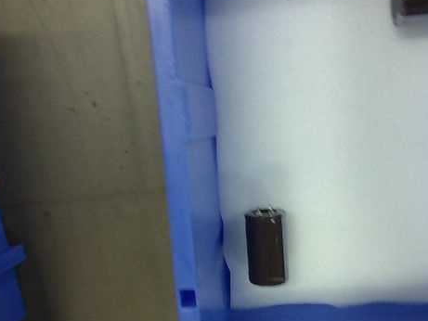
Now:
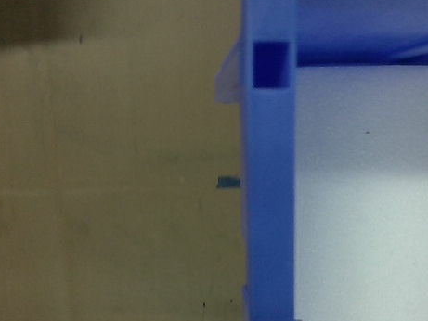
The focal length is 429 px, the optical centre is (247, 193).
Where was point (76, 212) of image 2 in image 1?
out of view
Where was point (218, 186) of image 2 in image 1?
out of view
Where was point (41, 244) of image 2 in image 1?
out of view
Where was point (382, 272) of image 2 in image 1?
out of view
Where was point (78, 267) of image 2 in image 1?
out of view
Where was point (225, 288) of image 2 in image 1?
out of view
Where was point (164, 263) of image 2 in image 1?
out of view
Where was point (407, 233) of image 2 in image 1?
out of view
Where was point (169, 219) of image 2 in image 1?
out of view
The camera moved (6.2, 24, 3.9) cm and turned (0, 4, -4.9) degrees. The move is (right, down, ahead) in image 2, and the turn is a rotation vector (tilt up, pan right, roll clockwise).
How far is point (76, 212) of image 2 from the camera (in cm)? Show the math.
Match in image 1: out of view, so can't triangulate
Estimated depth ≈ 35.4 cm
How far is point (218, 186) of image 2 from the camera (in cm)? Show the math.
Match in image 1: out of view, so can't triangulate
Estimated depth ≈ 35.0 cm
